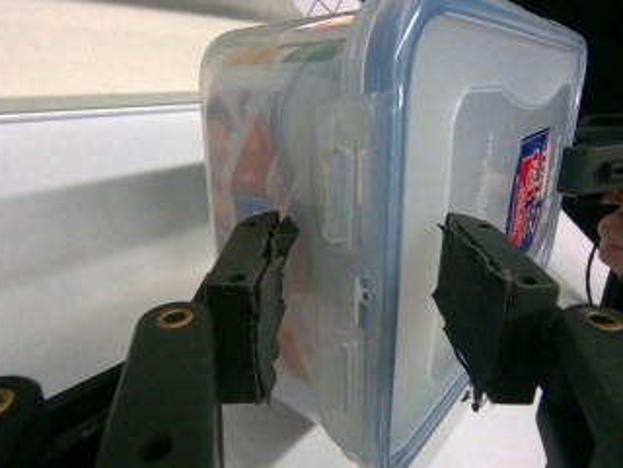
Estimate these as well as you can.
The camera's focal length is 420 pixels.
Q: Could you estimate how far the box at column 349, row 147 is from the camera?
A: 9.1cm
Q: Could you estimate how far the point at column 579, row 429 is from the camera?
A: 6.4cm
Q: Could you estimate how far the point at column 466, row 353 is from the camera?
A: 8.9cm
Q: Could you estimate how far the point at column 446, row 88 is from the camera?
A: 10.9cm
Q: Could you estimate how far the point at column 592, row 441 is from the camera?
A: 6.3cm
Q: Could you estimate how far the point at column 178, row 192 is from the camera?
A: 21.7cm
